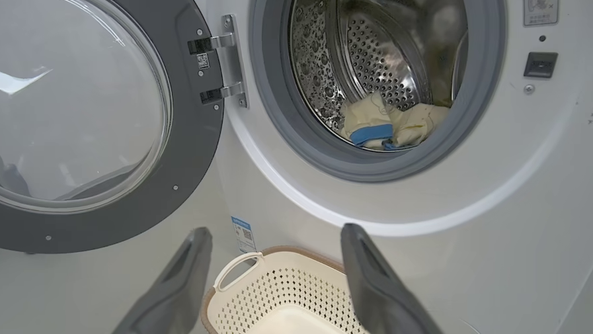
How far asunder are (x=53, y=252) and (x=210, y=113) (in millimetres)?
321

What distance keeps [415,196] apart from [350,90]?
0.285m

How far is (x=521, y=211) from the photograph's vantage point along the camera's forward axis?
1.090 feet

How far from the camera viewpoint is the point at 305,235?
0.581 meters

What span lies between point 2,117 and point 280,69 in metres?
0.365

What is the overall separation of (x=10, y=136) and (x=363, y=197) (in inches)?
18.17

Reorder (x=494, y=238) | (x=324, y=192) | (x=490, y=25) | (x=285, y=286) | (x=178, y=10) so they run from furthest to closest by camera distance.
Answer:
(x=285, y=286) → (x=324, y=192) → (x=178, y=10) → (x=494, y=238) → (x=490, y=25)

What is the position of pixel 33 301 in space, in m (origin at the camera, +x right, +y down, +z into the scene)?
(-0.628, 0.320, 0.720)

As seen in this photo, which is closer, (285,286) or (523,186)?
(523,186)

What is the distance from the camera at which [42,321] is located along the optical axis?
26.02 inches

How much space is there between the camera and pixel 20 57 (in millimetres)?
357

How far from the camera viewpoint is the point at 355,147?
53.2 centimetres

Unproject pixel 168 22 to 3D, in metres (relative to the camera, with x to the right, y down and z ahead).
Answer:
(-0.167, -0.188, 0.433)

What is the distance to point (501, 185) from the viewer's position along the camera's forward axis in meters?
0.346

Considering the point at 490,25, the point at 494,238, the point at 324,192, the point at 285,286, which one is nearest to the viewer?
the point at 490,25

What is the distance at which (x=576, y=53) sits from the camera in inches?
10.53

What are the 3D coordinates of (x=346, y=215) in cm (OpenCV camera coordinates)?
(7.8, 7.6, 51.8)

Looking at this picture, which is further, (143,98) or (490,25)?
(143,98)

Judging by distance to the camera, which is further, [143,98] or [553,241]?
[143,98]

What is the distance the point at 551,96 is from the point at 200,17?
0.415 meters

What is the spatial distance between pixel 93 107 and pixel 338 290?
0.467m

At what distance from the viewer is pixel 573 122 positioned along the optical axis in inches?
10.91

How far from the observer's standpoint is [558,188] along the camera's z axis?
0.303 metres
